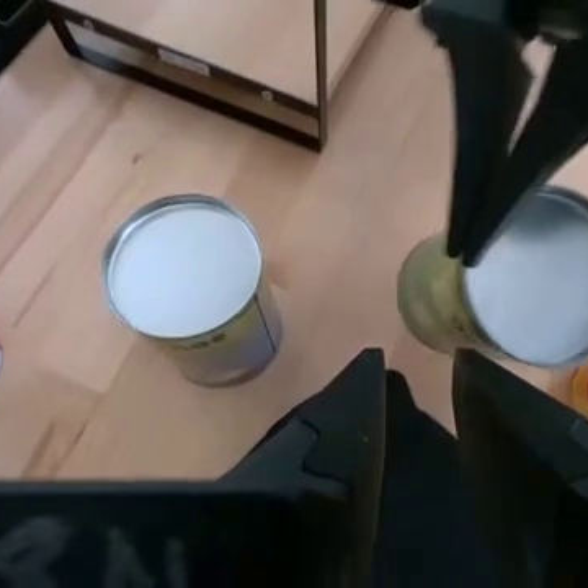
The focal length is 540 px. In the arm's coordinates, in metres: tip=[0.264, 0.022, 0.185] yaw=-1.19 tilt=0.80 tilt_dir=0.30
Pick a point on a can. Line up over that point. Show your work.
Can: pixel (543, 278)
Where the gripper would land: (360, 482)
Error right in the picture: about 0.060 m
Error up in the picture: about 0.060 m
Picture right, in the arm's axes = (cos(yaw), sin(yaw)) = (cos(-1.19), sin(-1.19)) = (0.372, -0.928)
Picture up, in the arm's axes = (-sin(yaw), cos(yaw)) = (0.928, 0.372)
Move = error right * picture right + error up * picture up = 0.060 * (0.372, -0.928) + 0.060 * (0.928, 0.372) = (0.078, -0.033) m
New position = tip + move = (0.264, 0.022) + (0.078, -0.033) = (0.342, -0.011) m
Length of the move = sqrt(0.078^2 + (-0.033)^2) = 0.085 m
Lined up before moving (within 0.02 m)? 0.085 >= 0.02, so no
